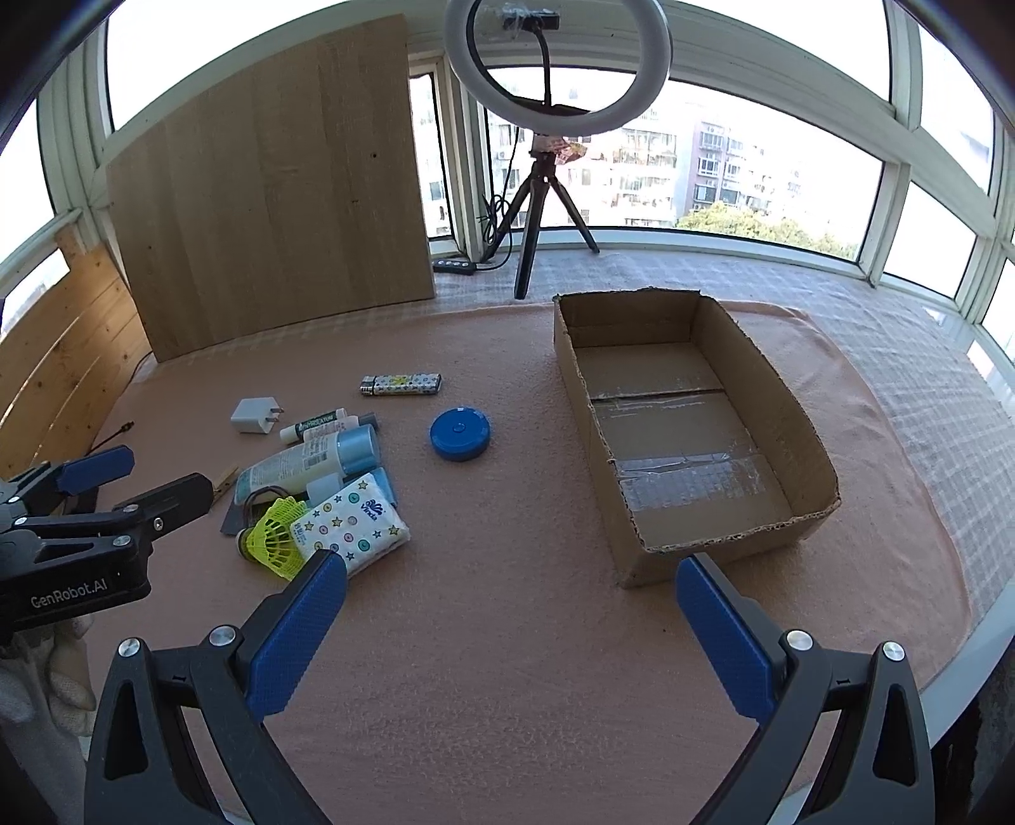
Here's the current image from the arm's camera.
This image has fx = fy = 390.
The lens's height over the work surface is 25.1 centimetres.
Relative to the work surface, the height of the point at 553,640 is 0.0 centimetres.
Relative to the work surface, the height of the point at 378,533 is 2.6 centimetres.
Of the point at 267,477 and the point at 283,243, the point at 267,477 is lower.
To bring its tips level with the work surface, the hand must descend 12.8 centimetres.
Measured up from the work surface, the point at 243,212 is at 18.4 centimetres.
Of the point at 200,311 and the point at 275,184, the point at 200,311 is lower.
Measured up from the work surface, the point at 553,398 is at 0.0 centimetres.
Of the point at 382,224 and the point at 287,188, the point at 287,188 is higher.
